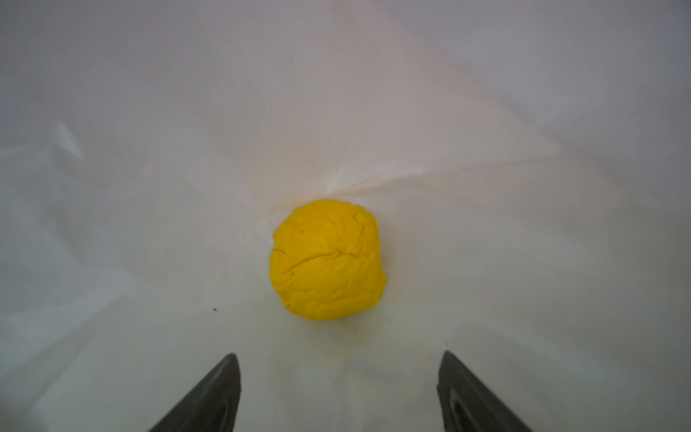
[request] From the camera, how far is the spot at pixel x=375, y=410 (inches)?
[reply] I'd estimate 4.8 inches.
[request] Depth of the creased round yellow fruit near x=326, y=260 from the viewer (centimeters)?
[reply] Depth: 14.3 centimeters.
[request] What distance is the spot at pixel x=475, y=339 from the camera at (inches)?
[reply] Looks like 4.9 inches.
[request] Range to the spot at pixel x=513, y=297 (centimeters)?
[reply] 13.1 centimeters from the camera.
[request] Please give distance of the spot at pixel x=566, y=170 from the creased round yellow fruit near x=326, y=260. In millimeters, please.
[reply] About 179 millimeters apart.
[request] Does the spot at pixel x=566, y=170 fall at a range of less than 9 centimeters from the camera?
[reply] No.
